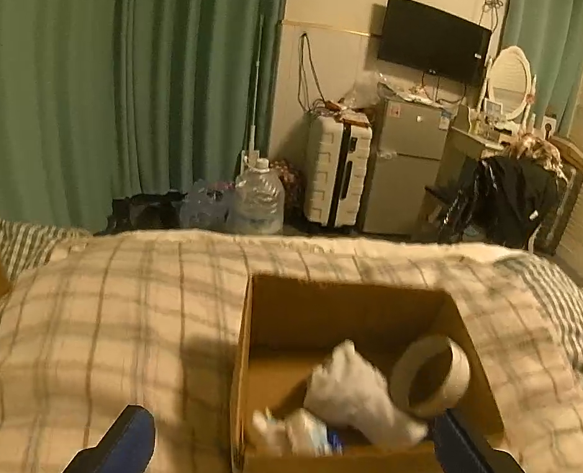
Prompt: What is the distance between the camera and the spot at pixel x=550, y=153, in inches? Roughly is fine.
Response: 52 inches, roughly.

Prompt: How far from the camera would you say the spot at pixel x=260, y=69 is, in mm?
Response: The depth is 2129 millimeters.

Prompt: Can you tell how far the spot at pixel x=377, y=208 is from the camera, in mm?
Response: The camera is 2128 millimeters from the spot at pixel x=377, y=208.

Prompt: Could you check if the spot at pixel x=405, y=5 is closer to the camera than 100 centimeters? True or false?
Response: False

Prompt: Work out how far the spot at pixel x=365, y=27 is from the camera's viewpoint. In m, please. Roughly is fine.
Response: The spot at pixel x=365, y=27 sits about 2.02 meters away.

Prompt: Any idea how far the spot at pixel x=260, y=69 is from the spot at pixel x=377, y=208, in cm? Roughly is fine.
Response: Around 107 centimeters.

